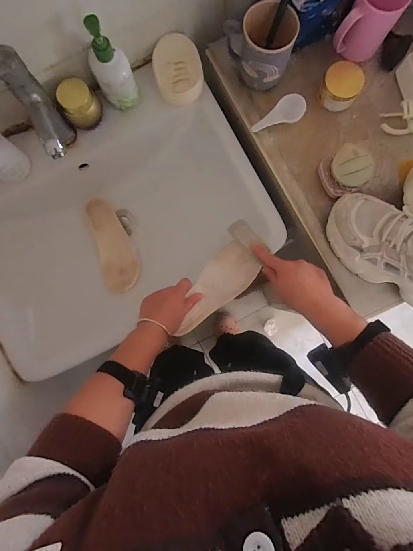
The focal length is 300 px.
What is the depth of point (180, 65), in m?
0.55
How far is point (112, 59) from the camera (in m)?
0.47
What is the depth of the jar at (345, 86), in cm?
53.6
